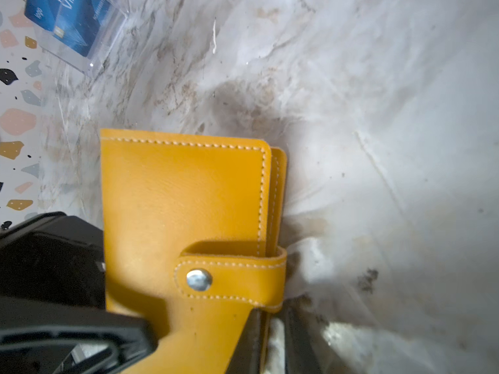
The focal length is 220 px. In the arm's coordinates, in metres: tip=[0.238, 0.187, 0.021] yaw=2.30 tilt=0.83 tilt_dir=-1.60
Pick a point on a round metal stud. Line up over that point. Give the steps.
Round metal stud: pixel (198, 280)
Where the gripper would land: (271, 319)
Gap right in the image ≈ -0.016 m
Gap up in the image ≈ 0.018 m
Image right, in the arm's axes = (cos(yaw), sin(yaw)) = (cos(2.30), sin(2.30)) = (-0.666, 0.746)
Image up, in the arm's axes = (-sin(yaw), cos(yaw)) = (-0.746, -0.666)
Move = gap right · image right + gap up · image up = -0.016 · (-0.666, 0.746) + 0.018 · (-0.746, -0.666) = (-0.003, -0.024) m
Target = tip + move = (0.238, 0.187) + (-0.003, -0.024) = (0.235, 0.163) m
Length of the move = √((-0.003)² + (-0.024)²) = 0.024 m
Lined up to begin with (within 0.02 m)? 0.024 ≥ 0.02, so no
